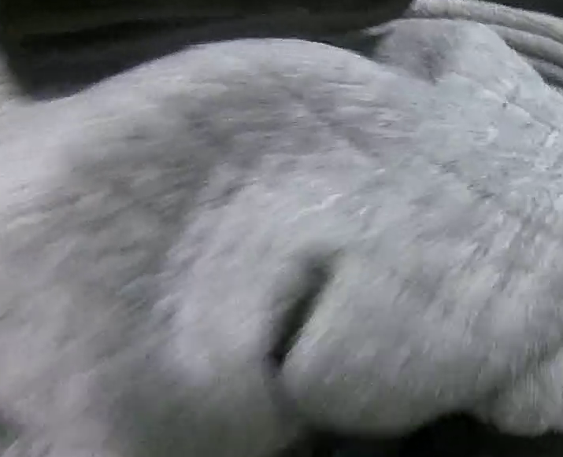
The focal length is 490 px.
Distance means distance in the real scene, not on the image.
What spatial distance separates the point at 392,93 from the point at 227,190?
0.128 ft

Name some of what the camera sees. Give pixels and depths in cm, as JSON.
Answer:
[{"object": "fluffy grey sweater", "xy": [268, 236], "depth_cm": 9.2}]

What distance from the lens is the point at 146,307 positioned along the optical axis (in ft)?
0.31

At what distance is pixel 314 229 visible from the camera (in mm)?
90

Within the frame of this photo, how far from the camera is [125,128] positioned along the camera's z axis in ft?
0.30

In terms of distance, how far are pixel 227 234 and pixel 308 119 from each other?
27mm

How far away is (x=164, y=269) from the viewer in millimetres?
96

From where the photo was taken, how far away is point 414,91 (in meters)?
0.10

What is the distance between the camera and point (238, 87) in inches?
3.74

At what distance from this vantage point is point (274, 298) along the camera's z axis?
0.293 ft

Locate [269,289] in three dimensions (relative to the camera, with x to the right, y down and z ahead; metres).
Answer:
(-0.002, 0.011, 0.090)

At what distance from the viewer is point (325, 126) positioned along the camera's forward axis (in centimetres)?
9.7

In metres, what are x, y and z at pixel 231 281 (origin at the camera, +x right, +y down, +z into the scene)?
(-0.010, 0.010, 0.091)
